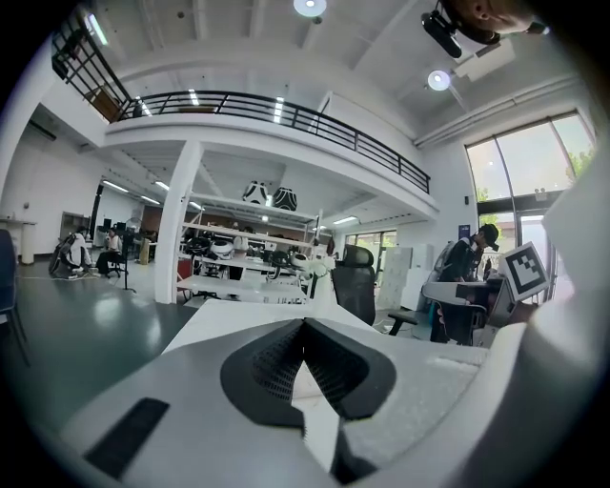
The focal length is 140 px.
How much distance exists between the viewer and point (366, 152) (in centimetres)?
248.5

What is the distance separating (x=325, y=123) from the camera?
2.205m

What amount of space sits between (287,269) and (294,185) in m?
2.045

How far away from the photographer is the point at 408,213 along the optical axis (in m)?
3.447

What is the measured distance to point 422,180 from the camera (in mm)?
2967

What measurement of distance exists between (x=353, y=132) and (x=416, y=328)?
3.841 m

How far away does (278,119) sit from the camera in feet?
6.679

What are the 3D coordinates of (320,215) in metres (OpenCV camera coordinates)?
(0.267, -0.430, 2.094)

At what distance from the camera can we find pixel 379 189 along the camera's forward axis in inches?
89.92

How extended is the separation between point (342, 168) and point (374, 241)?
369.7cm

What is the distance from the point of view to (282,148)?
1.819 metres

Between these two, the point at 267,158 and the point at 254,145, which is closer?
the point at 254,145

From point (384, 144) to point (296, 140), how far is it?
84.36 inches

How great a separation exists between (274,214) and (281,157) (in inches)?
34.41

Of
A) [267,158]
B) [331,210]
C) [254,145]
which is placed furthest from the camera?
[331,210]

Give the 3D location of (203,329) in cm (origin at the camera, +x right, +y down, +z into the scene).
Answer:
(-31.9, 27.3, 36.9)

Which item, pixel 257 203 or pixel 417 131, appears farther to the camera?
pixel 417 131

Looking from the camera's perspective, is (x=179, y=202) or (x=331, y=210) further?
(x=331, y=210)

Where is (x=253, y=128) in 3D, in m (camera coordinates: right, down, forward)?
(-0.688, -1.623, 1.613)

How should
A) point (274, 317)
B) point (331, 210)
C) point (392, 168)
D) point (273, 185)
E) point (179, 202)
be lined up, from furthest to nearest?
1. point (331, 210)
2. point (273, 185)
3. point (392, 168)
4. point (179, 202)
5. point (274, 317)

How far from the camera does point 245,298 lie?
2686 millimetres

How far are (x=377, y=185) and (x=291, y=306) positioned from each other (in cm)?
250.6

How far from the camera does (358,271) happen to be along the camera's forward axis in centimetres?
109.4
